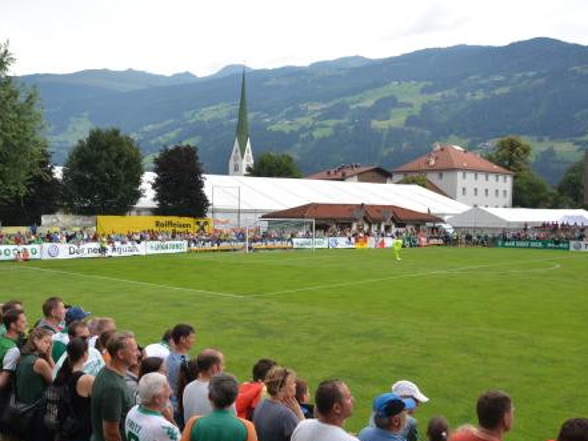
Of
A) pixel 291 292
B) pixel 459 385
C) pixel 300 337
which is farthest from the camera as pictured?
pixel 291 292

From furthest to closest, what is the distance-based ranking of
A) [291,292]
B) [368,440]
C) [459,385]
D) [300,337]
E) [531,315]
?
1. [291,292]
2. [531,315]
3. [300,337]
4. [459,385]
5. [368,440]

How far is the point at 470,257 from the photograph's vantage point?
43139 mm

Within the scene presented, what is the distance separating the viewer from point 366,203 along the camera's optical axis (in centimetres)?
7124

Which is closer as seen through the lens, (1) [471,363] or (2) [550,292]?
(1) [471,363]

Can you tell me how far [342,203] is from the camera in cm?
7057

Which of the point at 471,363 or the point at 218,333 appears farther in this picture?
the point at 218,333

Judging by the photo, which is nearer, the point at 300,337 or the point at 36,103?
the point at 300,337

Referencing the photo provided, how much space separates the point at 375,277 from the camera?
95.9ft

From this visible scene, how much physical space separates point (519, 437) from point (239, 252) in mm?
40616

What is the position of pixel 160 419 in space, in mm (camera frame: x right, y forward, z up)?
(-979, 4566, -1460)

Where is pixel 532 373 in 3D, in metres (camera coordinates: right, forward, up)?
(4.46, 11.91, -2.87)

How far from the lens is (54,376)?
6.14 metres

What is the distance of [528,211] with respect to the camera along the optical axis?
7119 centimetres

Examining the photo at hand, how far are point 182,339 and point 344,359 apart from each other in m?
6.63

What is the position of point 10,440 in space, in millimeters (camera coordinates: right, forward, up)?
(-2997, 6498, -2322)

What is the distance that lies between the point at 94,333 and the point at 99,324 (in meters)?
0.21

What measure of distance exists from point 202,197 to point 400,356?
50869mm

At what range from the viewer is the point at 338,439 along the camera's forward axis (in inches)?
162

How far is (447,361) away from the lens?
12.7 meters

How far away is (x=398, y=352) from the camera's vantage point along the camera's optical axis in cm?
1349

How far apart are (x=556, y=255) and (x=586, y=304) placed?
28.6 m

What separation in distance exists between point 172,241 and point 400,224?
2813cm
